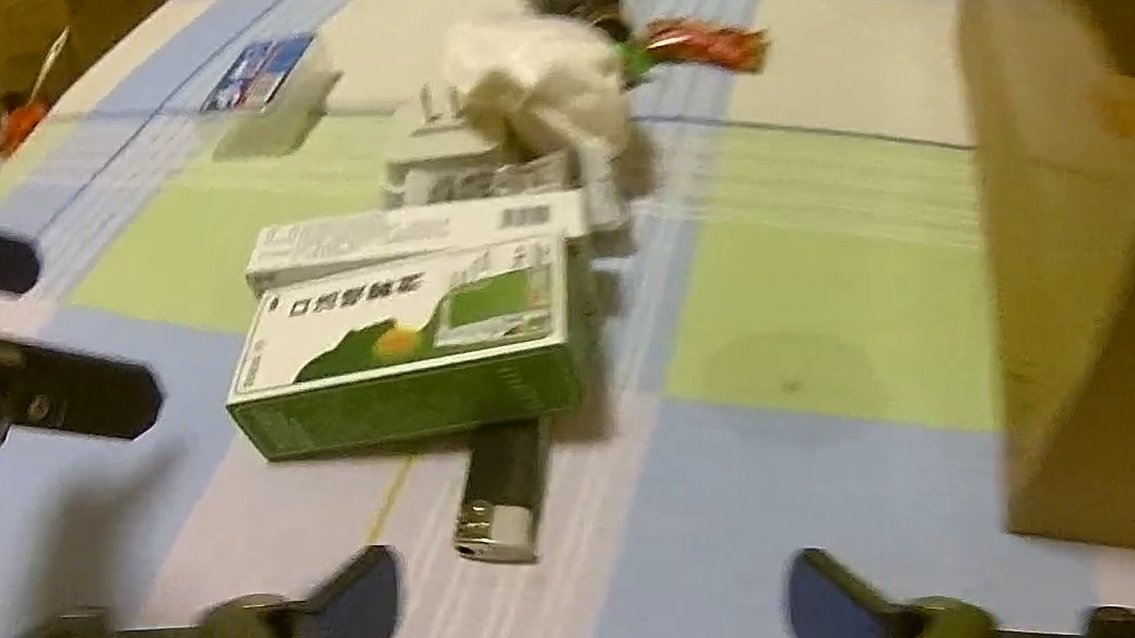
To move the blue card pack onto the spot of the red snack packet located at (x=705, y=43) by the shortest path, which way does it go in the image, right or left?

right

For a vector drawn from the black lighter to the red snack packet located at (x=705, y=43) in image coordinates, does its horizontal component point left or right?

right

Switching sharp focus from the red snack packet located at (x=705, y=43) to the black lighter, should the focus distance move farther or nearer?

nearer

If a scanner swept across the photo starting from its right edge, which would it reach first, the black lighter or the blue card pack?

the black lighter

